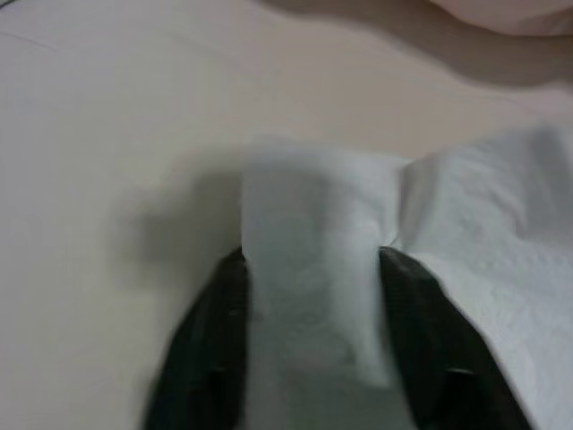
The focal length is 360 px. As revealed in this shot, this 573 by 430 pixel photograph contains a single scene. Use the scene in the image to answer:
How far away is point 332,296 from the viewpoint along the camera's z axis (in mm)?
89

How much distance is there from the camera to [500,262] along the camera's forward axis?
104 mm

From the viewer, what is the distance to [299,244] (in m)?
0.09

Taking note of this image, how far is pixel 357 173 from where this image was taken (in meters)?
0.10

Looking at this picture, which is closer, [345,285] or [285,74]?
[345,285]

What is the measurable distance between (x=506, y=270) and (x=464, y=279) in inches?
0.50

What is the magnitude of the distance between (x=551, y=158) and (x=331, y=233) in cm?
6.5

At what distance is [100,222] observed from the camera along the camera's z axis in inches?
4.53

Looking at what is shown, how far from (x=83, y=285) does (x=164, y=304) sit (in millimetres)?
26

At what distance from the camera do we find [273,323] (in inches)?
3.55

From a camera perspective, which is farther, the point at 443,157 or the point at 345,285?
the point at 443,157

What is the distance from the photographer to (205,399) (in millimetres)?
66

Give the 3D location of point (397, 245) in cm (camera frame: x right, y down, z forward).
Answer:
(3.2, 1.0, 10.5)

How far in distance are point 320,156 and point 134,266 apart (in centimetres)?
6.6

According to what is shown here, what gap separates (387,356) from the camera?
0.08 metres

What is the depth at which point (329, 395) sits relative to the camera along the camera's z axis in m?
0.09

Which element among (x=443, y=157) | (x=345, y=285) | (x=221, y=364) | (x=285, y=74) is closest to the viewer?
(x=221, y=364)

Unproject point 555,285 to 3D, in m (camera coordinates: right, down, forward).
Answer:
(0.077, 0.021, 0.103)

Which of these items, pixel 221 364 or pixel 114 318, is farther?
pixel 114 318

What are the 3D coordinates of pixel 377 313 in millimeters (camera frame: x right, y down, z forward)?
(22, 25, 87)

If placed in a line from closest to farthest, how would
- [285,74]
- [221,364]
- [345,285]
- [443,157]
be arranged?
[221,364], [345,285], [443,157], [285,74]

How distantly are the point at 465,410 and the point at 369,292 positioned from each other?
0.03 meters

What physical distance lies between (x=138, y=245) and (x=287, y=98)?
0.07m
